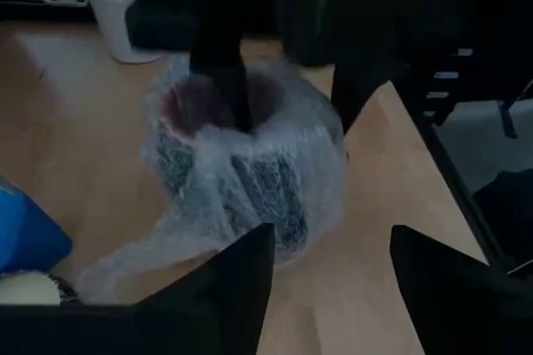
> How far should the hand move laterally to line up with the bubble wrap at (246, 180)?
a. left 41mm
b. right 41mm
a
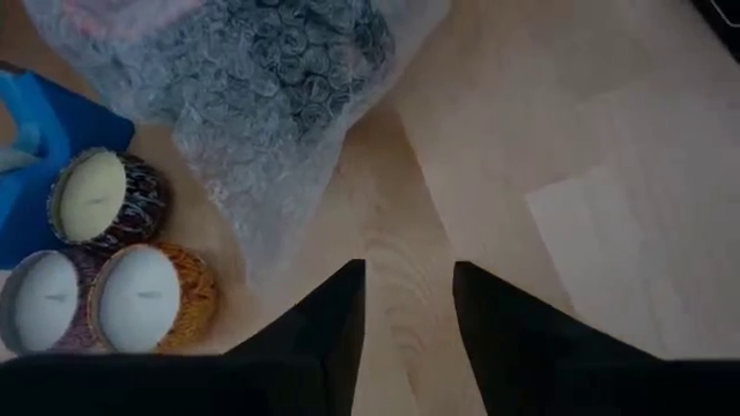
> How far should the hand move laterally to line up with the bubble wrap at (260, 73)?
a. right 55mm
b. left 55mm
b
